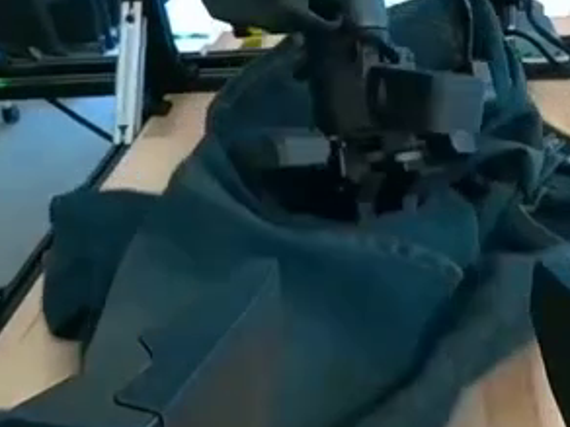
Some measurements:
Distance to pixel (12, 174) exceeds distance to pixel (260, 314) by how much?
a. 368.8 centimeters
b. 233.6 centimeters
b. 233.6 centimeters
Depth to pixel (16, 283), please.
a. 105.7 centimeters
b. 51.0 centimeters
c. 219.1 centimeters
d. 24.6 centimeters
b. 51.0 centimeters
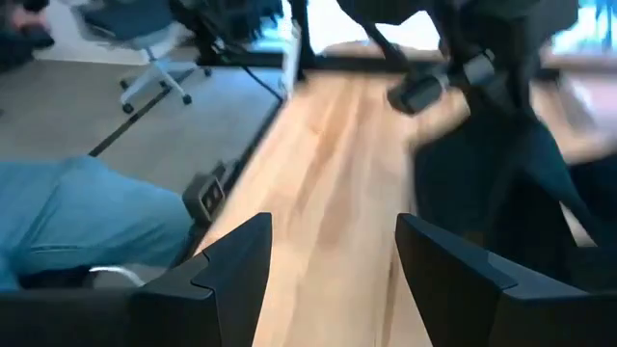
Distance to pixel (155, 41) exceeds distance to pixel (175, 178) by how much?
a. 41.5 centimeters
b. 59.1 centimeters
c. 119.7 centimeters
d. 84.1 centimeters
b. 59.1 centimeters
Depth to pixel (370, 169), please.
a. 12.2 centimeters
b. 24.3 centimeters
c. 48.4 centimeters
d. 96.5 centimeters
c. 48.4 centimeters
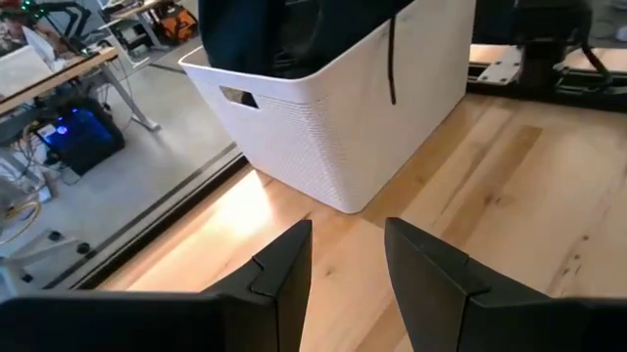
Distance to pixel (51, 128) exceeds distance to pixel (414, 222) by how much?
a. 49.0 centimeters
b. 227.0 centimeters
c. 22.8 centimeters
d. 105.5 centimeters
b. 227.0 centimeters
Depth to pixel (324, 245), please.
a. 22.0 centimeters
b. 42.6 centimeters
b. 42.6 centimeters
